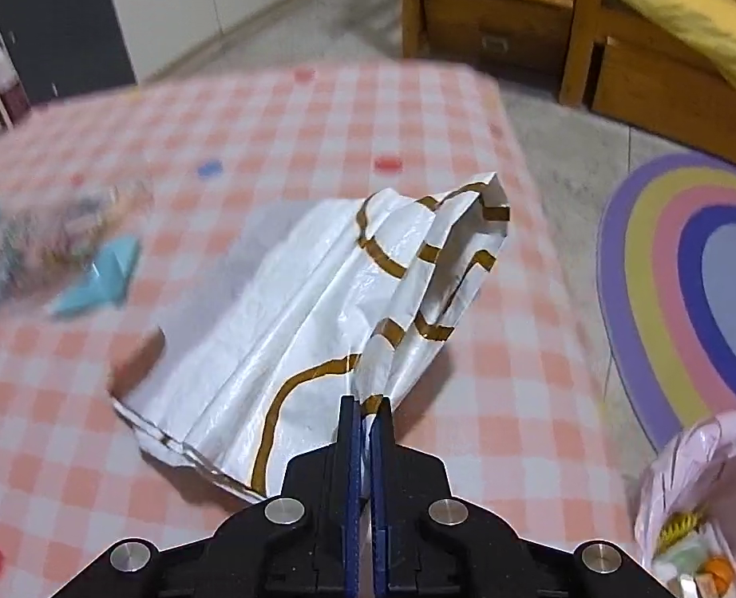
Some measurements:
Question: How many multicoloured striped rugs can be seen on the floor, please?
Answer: One rug.

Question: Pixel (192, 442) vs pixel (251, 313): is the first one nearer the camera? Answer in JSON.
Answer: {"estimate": true}

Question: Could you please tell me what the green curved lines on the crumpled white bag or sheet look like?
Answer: The lines are brown, not green.

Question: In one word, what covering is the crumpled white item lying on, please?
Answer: Tablecloth

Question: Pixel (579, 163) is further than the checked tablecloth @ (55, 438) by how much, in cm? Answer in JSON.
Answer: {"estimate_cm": 78.7}

